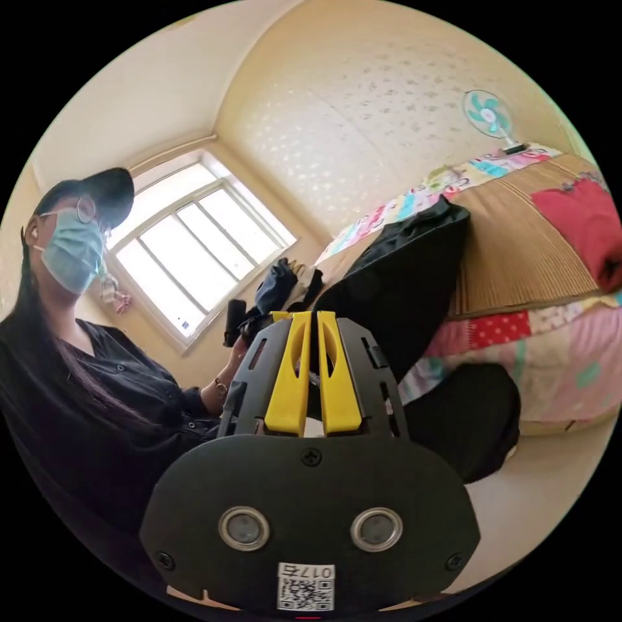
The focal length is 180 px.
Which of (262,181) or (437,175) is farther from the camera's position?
(262,181)

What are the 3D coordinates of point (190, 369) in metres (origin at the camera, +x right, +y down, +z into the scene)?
(-1.293, 0.542, 1.630)

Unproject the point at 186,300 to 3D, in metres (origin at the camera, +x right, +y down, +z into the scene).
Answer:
(-1.445, -0.206, 1.792)

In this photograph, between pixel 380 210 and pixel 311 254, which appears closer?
pixel 380 210

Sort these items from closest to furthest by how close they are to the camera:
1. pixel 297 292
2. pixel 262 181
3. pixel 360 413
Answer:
pixel 360 413, pixel 297 292, pixel 262 181

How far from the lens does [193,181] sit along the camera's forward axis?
195.7 centimetres

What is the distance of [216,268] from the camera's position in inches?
79.94

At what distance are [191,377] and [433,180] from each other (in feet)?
9.532

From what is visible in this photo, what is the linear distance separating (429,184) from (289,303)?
4.810 feet

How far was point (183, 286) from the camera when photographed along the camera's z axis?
1791mm

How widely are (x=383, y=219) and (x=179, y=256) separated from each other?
7.446ft

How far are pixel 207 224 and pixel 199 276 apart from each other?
2.580ft

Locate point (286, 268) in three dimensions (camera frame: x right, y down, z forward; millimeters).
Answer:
(-134, -261, 929)

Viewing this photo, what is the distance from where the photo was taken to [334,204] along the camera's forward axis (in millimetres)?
2058

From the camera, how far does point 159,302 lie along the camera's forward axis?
161.4 cm

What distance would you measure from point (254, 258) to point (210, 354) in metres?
1.346

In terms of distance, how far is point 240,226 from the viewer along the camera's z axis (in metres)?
2.293

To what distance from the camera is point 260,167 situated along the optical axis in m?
2.090

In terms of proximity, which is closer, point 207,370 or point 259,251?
point 207,370

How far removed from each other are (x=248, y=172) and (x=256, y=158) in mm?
258

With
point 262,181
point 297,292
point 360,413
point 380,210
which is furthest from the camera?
point 262,181

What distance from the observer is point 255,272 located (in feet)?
7.214

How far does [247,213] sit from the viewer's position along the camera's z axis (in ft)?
7.759
